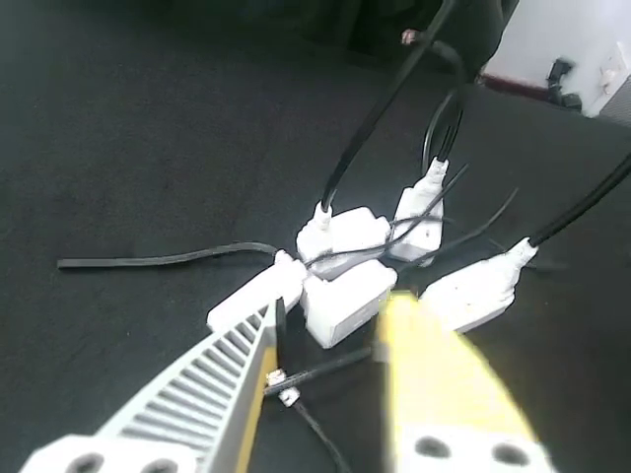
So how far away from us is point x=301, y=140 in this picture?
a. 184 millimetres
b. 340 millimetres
b
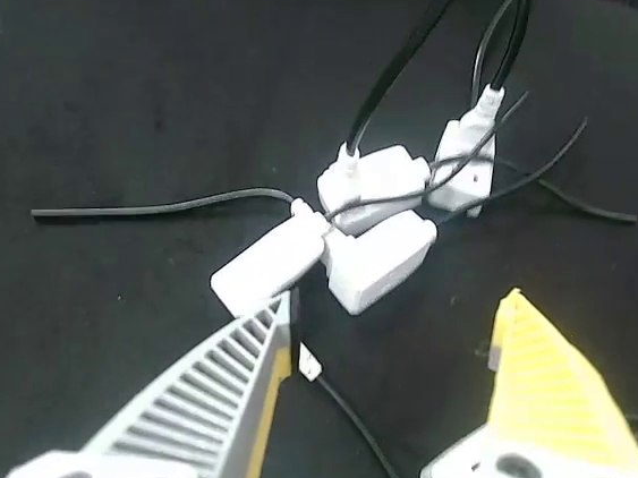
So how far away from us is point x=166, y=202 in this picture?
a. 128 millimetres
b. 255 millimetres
b
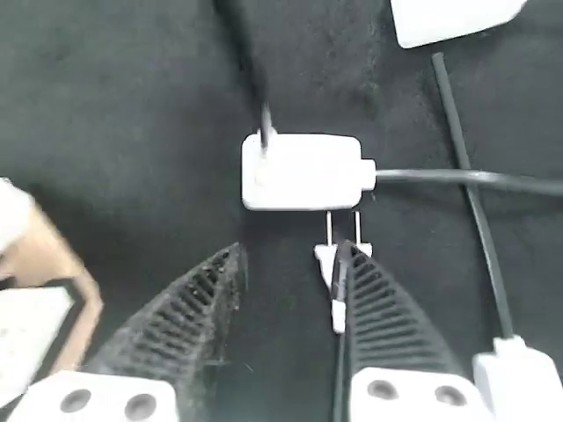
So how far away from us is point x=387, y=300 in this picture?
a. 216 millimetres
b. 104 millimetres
b
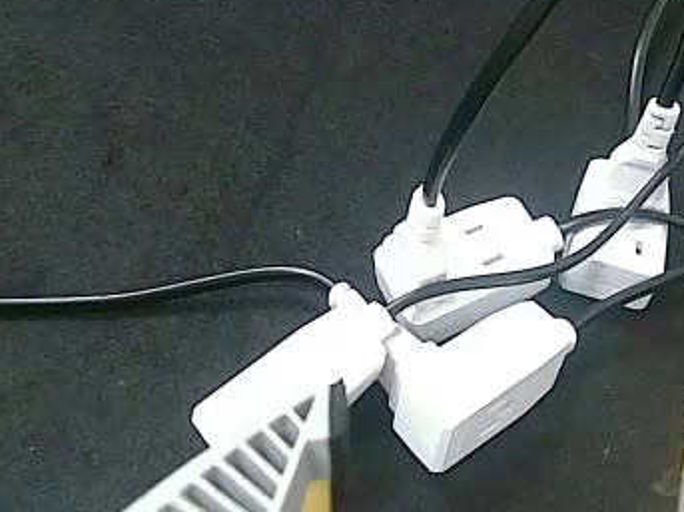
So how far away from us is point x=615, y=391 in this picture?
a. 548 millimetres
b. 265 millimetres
b
